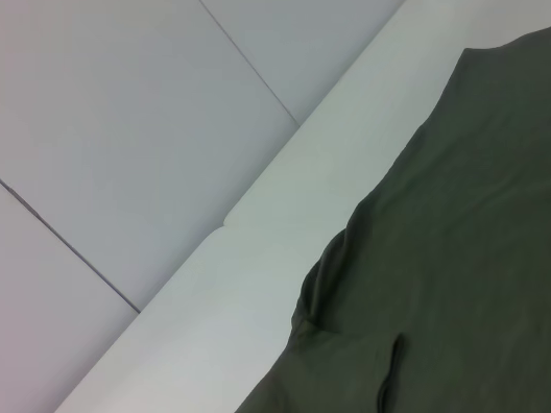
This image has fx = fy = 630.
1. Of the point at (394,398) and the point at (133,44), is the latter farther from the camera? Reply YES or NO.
YES
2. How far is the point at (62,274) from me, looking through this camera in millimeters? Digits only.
814
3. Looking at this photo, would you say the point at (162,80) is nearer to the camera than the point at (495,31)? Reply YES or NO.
NO
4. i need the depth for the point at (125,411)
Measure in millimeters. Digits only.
660
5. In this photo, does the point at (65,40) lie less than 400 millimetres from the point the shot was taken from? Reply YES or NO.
NO
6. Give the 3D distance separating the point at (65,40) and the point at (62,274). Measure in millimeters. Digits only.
303
